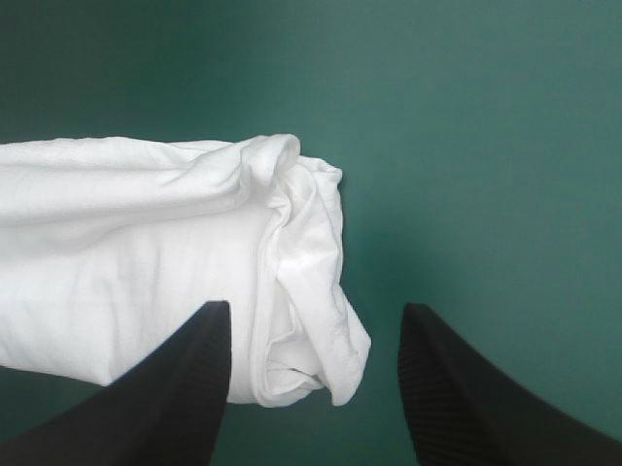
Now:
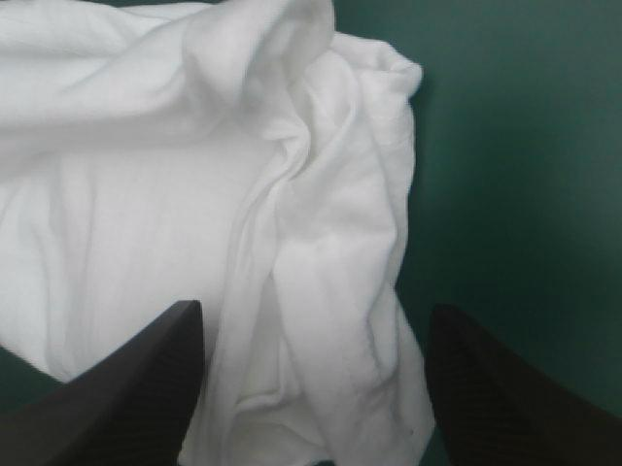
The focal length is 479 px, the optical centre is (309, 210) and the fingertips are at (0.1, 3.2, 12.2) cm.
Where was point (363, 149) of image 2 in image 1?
[320, 209]
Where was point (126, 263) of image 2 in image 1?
[188, 283]
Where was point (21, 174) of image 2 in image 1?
[90, 247]
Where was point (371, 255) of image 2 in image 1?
[328, 262]
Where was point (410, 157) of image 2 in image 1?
[340, 214]
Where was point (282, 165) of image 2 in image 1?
[278, 219]
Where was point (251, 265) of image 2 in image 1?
[268, 272]
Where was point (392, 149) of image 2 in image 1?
[332, 210]
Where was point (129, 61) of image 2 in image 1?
[199, 170]
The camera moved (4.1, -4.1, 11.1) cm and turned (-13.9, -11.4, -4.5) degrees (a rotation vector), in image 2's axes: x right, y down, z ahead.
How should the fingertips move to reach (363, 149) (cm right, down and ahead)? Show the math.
In image 1: (320, 209)
Lens distortion: small
With the camera's turn undone = (320, 209) rotated by (13.9, 11.4, 4.5) degrees = (424, 93)
Parallax in x = 424 − 363 = 61 px
Pixels from centre = 424 − 309 = 115 px
Depth = (focal length × move right − pixels from centre × move ahead) / parallax = (479 × 4.1 − 115 × 11.1) / 61 = (1963.9 − 1276.5) / 61 = 687.4 / 61 = 11.3 cm
Right of the camera = (x − centre x) × depth / focal length = (363 − 309) × 11.3 / 479 = 1.3 cm
Down from the camera = (y − centre y) × depth / focal length = (149 − 210) × 11.3 / 479 = -1.4 cm
From the fingertips = (right, down, depth) − fingertips = (1.3, -1.4, 11.3) − (0.1, 3.2, 12.2) = (1.2, -4.6, -0.9) cm
Between the fingers? no
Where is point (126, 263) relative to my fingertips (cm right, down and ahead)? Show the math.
In image 1: (188, 283)
Lens distortion: small
With the camera's turn undone = (188, 283) rotated by (13.9, 11.4, 4.5) degrees = (286, 160)
Parallax in x = 286 − 126 = 160 px
Pixels from centre = 286 − 309 = -23 px
Depth = (focal length × move right − pixels from centre × move ahead) / parallax = (479 × 4.1 − (-23) × 11.1) / 160 = (1963.9 − (-255.3)) / 160 = 2219.2 / 160 = 13.9 cm
Right of the camera = (x − centre x) × depth / focal length = (126 − 309) × 13.9 / 479 = -5.3 cm
Down from the camera = (y − centre y) × depth / focal length = (263 − 210) × 13.9 / 479 = 1.5 cm
From the fingertips = (right, down, depth) − fingertips = (-5.3, 1.5, 13.9) − (0.1, 3.2, 12.2) = (-5.4, -1.7, 1.7) cm
Between the fingers? no
